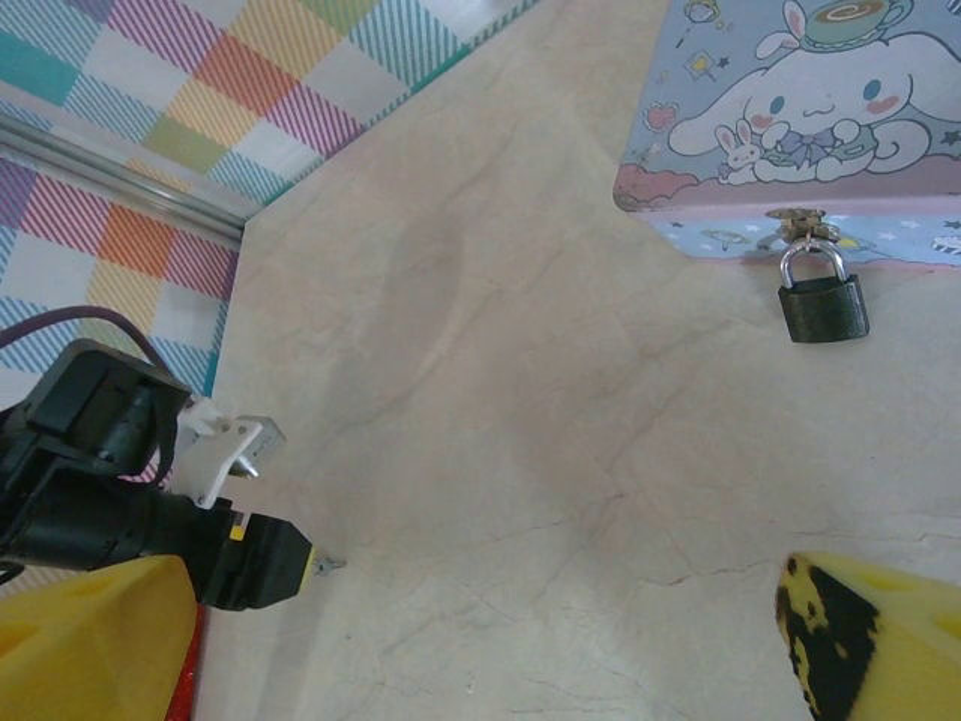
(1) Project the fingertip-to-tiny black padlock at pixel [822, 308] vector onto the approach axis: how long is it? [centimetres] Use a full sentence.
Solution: The forward distance from the fingertips along the gripper's axis to the tiny black padlock at pixel [822, 308] is 17.7cm.
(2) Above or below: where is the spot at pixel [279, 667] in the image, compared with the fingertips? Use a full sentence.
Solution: In the image, the spot at pixel [279, 667] is below the fingertips.
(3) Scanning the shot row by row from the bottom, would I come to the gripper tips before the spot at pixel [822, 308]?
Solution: Yes.
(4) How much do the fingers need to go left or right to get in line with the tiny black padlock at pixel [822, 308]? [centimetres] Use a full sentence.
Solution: Centering the tool tip on the tiny black padlock at pixel [822, 308] calls for a sideways translation of 15.2cm right.
